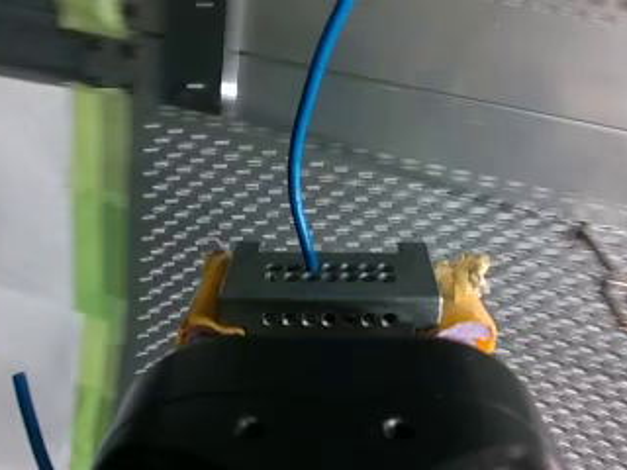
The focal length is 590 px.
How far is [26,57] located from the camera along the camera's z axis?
54.9 cm

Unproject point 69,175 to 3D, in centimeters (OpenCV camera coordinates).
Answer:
(-23.0, -5.6, 56.9)

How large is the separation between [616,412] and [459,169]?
0.25m

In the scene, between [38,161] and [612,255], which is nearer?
[612,255]

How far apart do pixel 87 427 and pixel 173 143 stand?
347mm

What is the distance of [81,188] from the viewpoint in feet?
1.87

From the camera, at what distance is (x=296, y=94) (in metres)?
0.48

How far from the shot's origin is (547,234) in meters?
0.47

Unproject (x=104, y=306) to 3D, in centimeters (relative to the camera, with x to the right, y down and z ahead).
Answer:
(-21.1, 7.3, 60.4)

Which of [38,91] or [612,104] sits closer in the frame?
[612,104]

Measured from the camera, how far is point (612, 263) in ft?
1.53

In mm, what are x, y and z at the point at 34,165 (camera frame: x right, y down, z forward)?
(-265, -66, 574)

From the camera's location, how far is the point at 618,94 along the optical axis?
0.43 metres

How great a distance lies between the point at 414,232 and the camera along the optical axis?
1.634ft

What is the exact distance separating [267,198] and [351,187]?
76mm

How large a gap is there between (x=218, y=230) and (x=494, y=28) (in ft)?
0.94

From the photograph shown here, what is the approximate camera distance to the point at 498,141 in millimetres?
459

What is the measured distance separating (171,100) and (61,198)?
6.20 inches

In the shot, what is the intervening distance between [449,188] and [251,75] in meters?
0.19

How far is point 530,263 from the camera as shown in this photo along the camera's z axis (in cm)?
48.2
